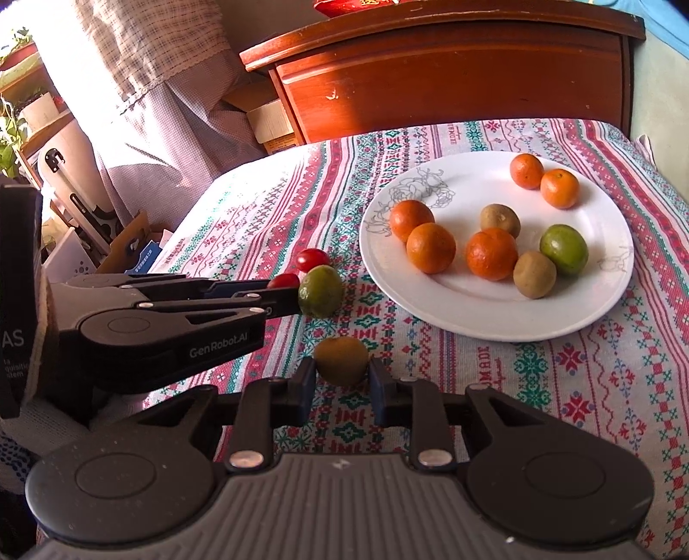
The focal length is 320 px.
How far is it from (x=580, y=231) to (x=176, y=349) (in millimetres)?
251

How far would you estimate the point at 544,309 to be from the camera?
14.9 centimetres

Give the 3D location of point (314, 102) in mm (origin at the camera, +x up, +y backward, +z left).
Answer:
(236, -354, 33)

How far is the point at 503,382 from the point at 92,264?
31.95 inches

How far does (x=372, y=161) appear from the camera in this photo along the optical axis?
1.081 ft

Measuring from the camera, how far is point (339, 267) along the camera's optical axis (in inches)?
9.26

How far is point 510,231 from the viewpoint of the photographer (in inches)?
7.09

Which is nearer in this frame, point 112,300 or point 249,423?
point 249,423

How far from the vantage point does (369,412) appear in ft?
0.51

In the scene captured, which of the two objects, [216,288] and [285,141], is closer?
[216,288]

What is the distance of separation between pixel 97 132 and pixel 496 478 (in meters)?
0.74

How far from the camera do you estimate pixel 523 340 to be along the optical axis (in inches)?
5.51

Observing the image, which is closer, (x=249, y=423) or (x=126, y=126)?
(x=249, y=423)

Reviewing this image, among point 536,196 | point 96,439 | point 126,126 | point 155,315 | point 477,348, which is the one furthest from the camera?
point 126,126

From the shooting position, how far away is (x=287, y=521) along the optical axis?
41 millimetres

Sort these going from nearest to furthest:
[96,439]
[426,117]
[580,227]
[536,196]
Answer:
[96,439]
[580,227]
[536,196]
[426,117]

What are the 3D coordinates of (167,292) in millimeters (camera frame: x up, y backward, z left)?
(-1, -179, 108)

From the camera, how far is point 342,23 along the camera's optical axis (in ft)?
0.83

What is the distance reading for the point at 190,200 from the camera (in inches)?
22.48

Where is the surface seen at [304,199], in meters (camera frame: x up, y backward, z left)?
(0.094, -0.322, 0.038)

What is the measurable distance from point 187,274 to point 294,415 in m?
0.25

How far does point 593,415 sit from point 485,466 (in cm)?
11.6

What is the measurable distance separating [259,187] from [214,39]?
1.340ft
